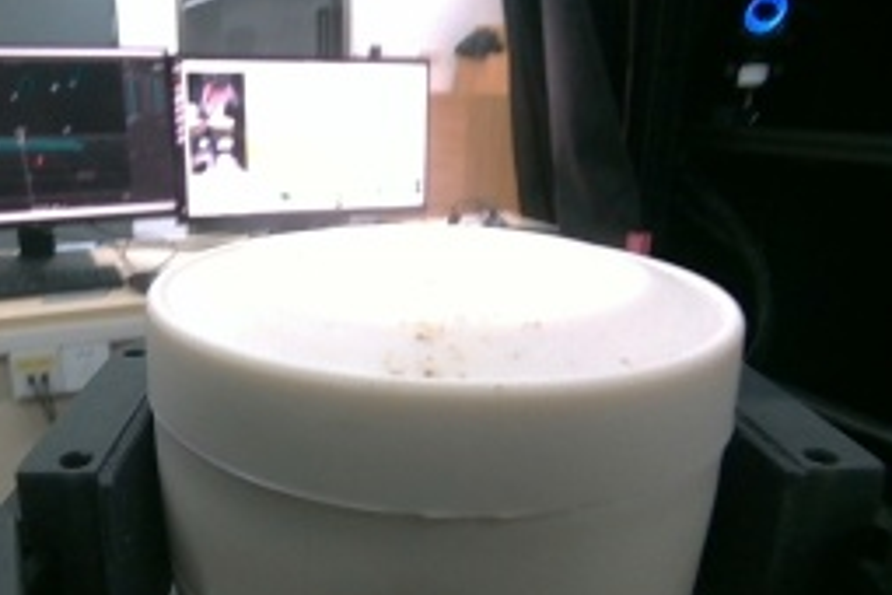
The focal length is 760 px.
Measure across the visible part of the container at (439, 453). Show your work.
Real size: about 5.1 cm
Edge pixels: (162, 486), (715, 486)
Size in the image = 715 - 162 = 553 px
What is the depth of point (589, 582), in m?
0.062
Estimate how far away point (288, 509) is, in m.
0.062
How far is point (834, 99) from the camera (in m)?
1.170
